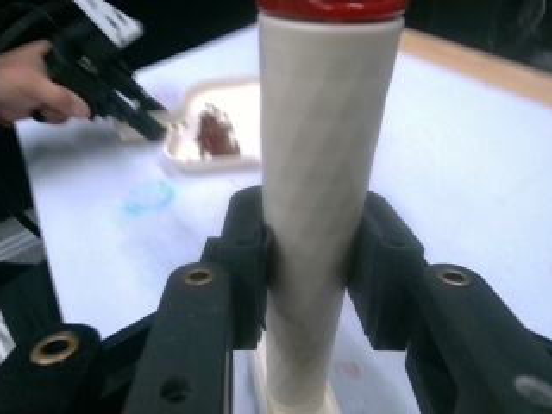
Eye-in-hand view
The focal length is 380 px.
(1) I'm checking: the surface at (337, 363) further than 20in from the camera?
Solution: Nope.
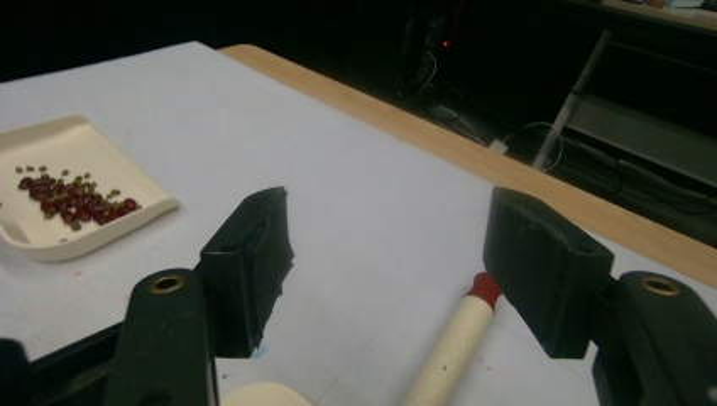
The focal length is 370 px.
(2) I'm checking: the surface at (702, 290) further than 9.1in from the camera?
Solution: Yep.
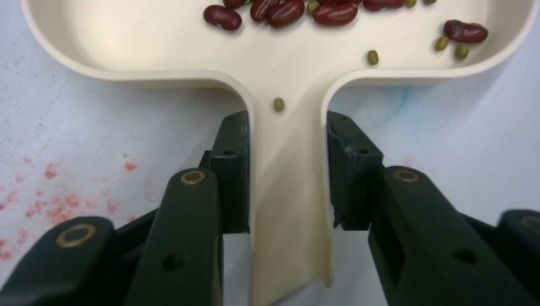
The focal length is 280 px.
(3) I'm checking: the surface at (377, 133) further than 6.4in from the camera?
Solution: Nope.
